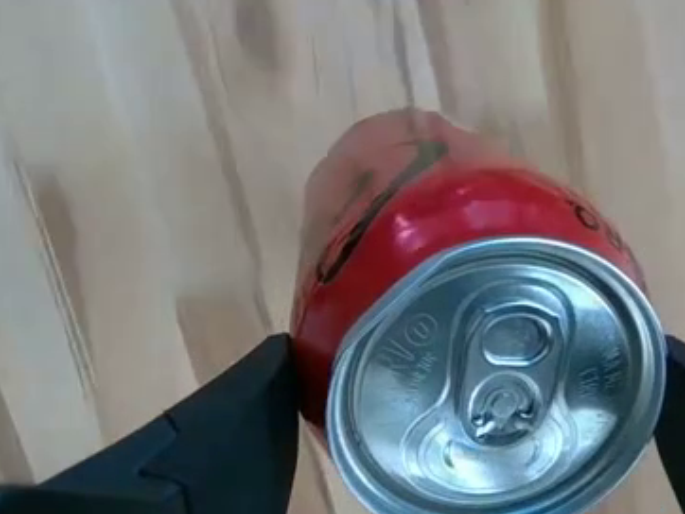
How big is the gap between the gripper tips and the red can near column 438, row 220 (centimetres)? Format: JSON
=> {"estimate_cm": 3.4}
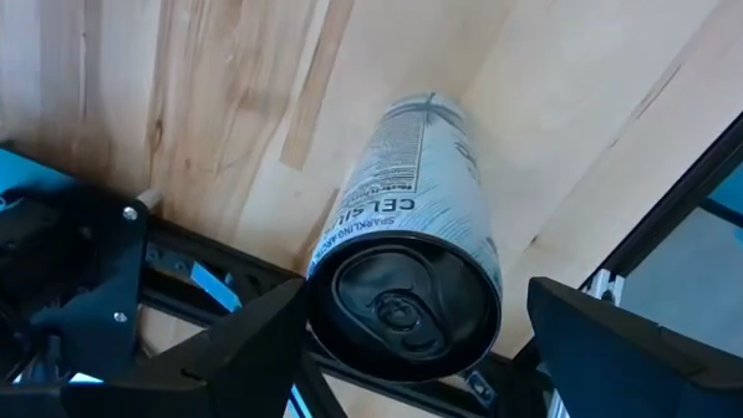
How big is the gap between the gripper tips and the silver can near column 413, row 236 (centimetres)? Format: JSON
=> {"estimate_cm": 2.0}
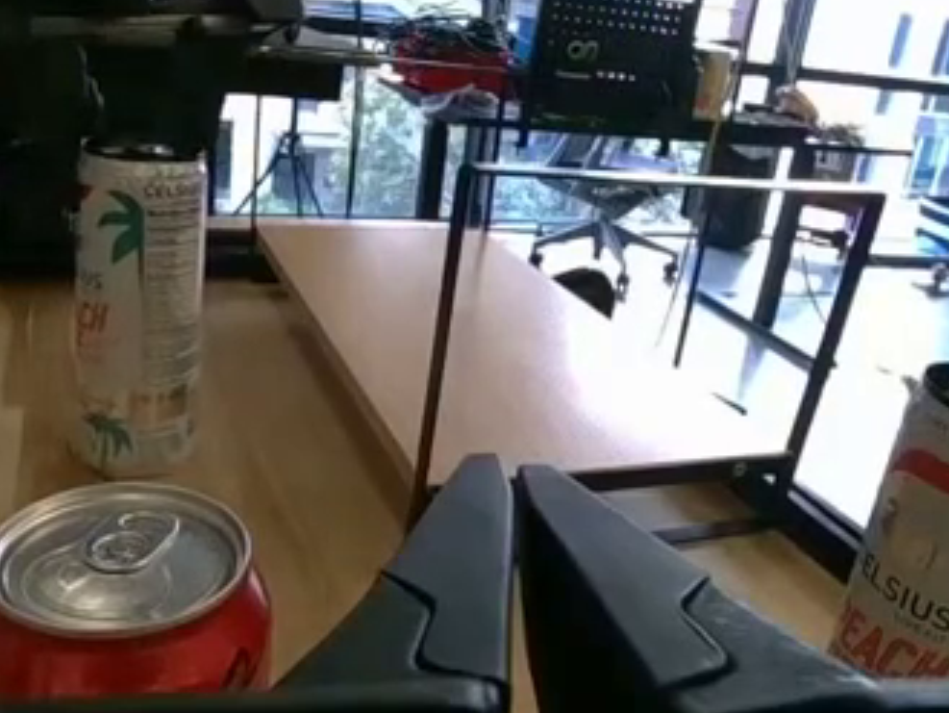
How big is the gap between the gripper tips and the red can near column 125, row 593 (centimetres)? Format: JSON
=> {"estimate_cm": 11.0}
